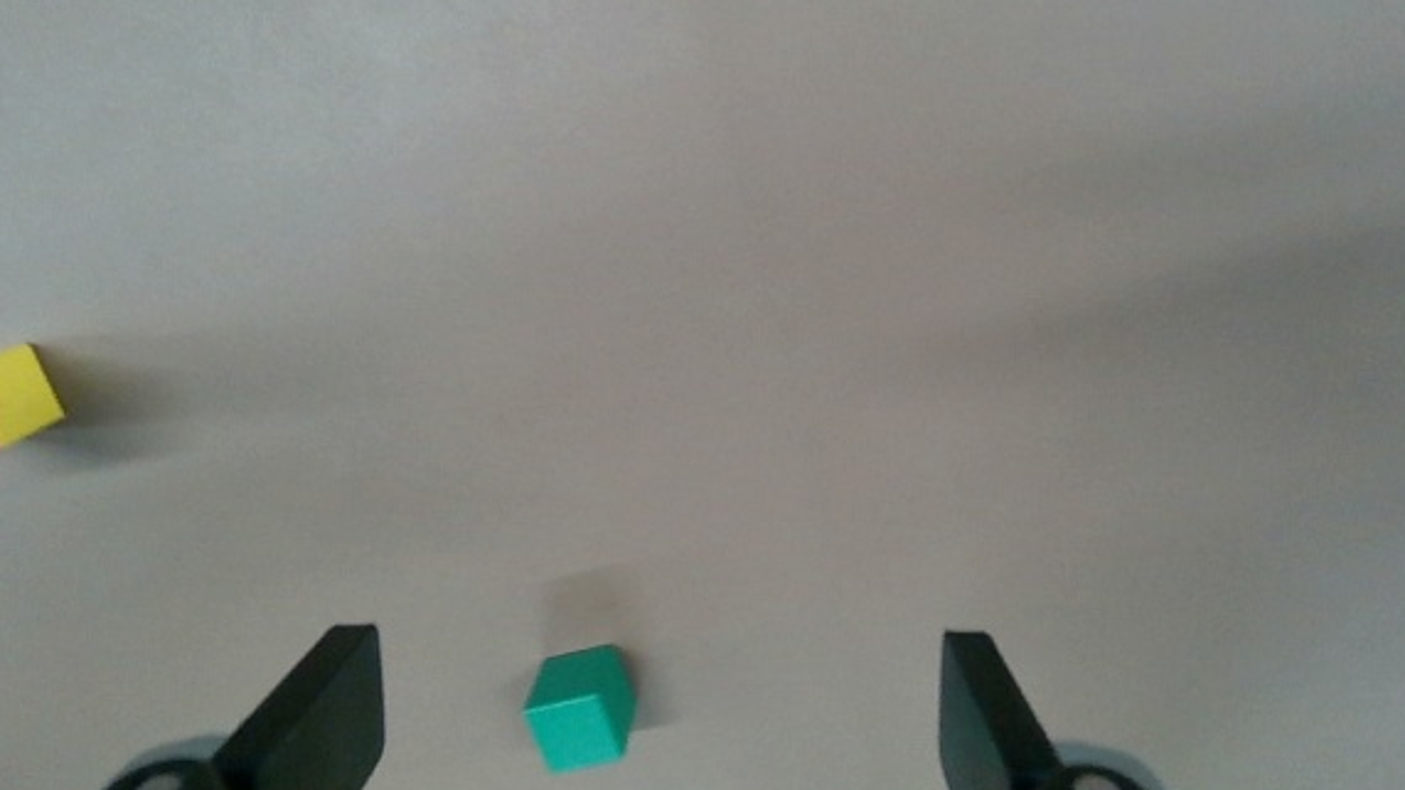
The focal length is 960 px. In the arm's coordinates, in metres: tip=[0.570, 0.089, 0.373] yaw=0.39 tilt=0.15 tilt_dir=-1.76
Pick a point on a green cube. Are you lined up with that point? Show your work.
Green cube: pixel (584, 697)
Spot straight below the gripper: (764, 253)
Gap right in the image ≈ -0.106 m
Gap up in the image ≈ -0.259 m
Image right, in the arm's axes = (cos(yaw), sin(yaw)) = (cos(0.39), sin(0.39)) = (0.925, 0.380)
Image up, in the arm's axes = (-sin(yaw), cos(yaw)) = (-0.380, 0.925)
Move = gap right × image right + gap up × image up = -0.106 × (0.925, 0.380) + (-0.259) × (-0.380, 0.925) = (0.000, -0.280) m
Goal = tip + move = (0.570, 0.089) + (0.000, -0.280) = (0.570, -0.191) m
Distance to move = √(0.000² + (-0.280)²) = 0.280 m
Lined up (within 0.02 m)? 0.280 ≥ 0.02, so no
